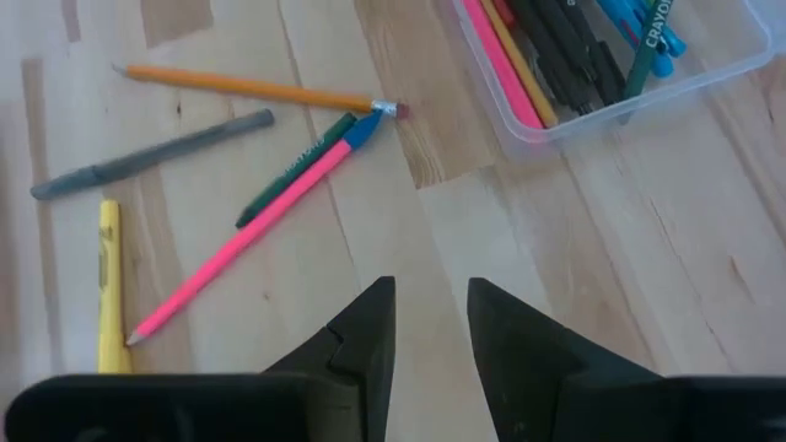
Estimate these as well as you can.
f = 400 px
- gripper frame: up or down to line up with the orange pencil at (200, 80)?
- Up.
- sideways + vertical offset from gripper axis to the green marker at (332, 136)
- Left by 4.5 cm / up by 2.3 cm.
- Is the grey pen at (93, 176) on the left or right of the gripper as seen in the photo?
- Left.
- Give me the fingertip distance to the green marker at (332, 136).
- 13.6 cm.
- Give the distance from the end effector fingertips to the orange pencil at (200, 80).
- 21.2 cm.
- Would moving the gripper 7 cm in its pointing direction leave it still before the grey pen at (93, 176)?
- Yes.
